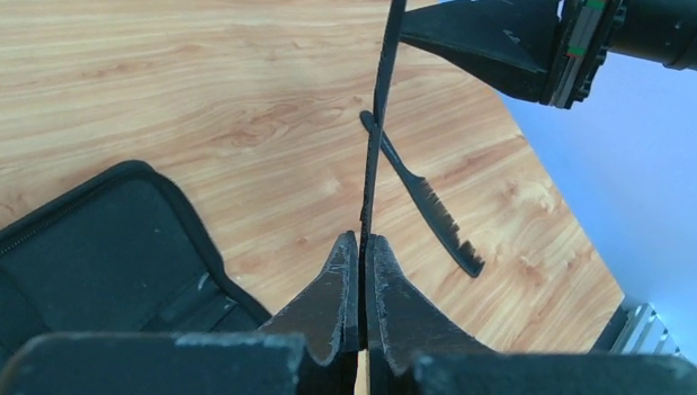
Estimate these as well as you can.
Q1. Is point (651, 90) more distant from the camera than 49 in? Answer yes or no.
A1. No

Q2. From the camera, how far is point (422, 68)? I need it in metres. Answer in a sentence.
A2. The estimated depth of point (422, 68) from the camera is 0.602 m.

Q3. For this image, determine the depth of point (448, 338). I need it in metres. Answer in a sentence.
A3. The range from the camera to point (448, 338) is 0.074 m.

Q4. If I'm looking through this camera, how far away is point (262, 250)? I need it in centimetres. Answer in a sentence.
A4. Relative to the camera, point (262, 250) sits at a depth of 37.8 cm.

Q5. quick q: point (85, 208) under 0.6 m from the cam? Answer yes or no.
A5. Yes

